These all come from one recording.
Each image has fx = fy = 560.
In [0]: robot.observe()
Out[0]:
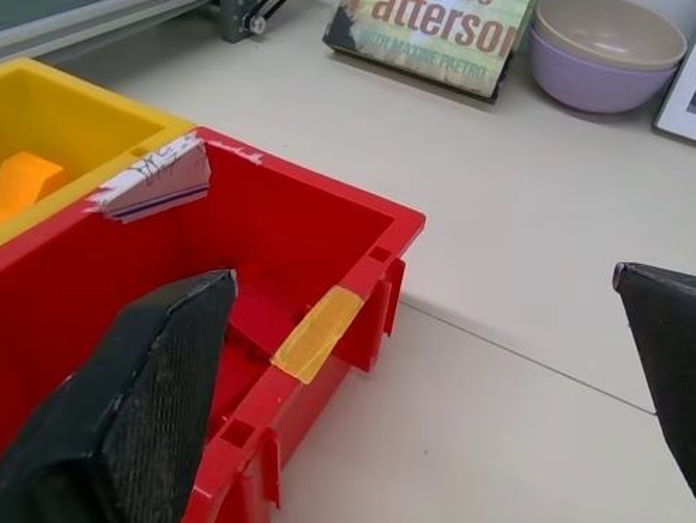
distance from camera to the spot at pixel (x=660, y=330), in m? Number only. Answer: 0.087
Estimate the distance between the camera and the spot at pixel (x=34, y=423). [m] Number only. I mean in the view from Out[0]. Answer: 0.063
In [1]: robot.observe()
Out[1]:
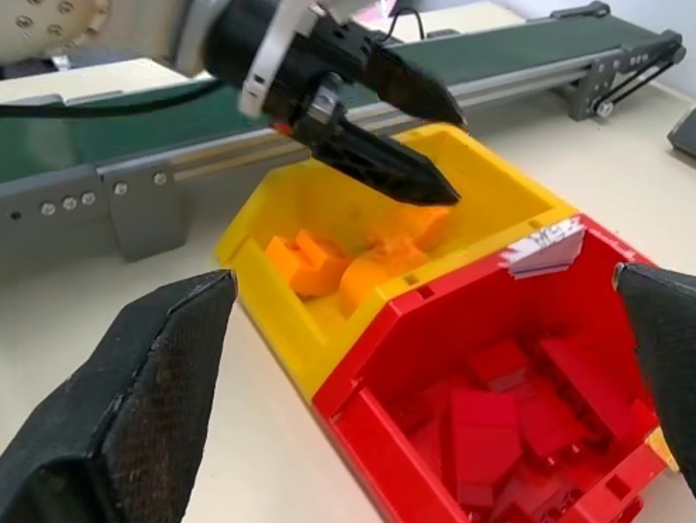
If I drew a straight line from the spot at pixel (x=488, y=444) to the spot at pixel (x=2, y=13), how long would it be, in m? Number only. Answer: 0.285
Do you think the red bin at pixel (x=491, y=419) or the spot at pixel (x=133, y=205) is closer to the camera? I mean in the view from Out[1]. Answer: red bin at pixel (x=491, y=419)
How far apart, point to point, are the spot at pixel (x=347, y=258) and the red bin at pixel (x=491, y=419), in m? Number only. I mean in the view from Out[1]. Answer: 0.135
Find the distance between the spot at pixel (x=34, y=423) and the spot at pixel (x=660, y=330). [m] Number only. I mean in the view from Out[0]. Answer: 0.088
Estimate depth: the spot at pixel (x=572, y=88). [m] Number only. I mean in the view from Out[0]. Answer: 0.499
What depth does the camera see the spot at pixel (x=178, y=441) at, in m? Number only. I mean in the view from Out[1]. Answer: 0.077
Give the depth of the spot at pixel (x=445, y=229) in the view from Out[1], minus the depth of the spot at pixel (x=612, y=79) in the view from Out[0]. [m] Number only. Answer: -0.080
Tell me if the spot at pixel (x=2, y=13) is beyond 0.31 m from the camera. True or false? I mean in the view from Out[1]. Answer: false
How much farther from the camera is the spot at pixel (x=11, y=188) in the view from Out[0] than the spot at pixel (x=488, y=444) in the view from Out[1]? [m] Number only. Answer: 0.045
